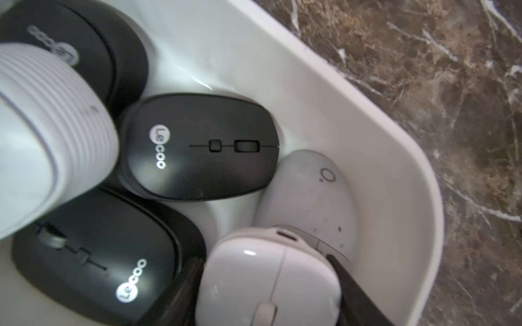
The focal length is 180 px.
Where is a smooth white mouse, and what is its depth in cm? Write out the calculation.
Location: (268, 282)
Endpoints: (202, 276), (338, 276)
Apparent span = 338 - 202 = 136 px
Physical span ≈ 5.0 cm
Distance = focal length × physical span / apparent span = 180 × 5.0 / 136 = 6.6 cm
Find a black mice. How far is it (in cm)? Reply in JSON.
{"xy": [198, 147], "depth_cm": 9.9}
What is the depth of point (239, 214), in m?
0.133
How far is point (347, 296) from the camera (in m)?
0.068
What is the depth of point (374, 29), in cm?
15.7
